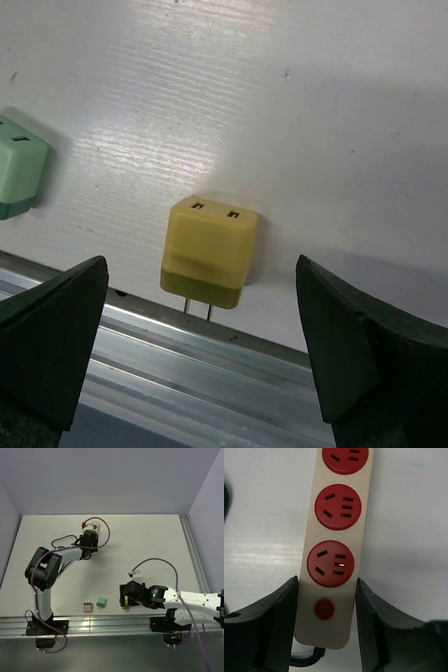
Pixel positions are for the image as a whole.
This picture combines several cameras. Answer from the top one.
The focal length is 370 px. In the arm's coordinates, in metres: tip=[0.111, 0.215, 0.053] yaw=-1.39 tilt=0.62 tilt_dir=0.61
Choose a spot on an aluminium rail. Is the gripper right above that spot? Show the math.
Aluminium rail: pixel (186, 372)
Going straight down, the gripper lands at: (214, 248)
Offset right in the image: about -0.026 m
Offset up in the image: about -0.096 m
Image right, in the arm's axes = (cos(yaw), sin(yaw)) = (cos(-1.39), sin(-1.39)) = (0.180, -0.984)
Image up, in the arm's axes = (-sin(yaw), cos(yaw)) = (0.984, 0.180)
Move = offset right * image right + offset up * image up = -0.026 * (0.180, -0.984) + (-0.096) * (0.984, 0.180) = (-0.099, 0.008) m
Goal = tip + move = (0.111, 0.215) + (-0.099, 0.008) = (0.012, 0.223) m
Length of the move = sqrt((-0.099)^2 + 0.008^2) = 0.099 m
Lined up (within 0.02 m)? 0.099 >= 0.02, so no
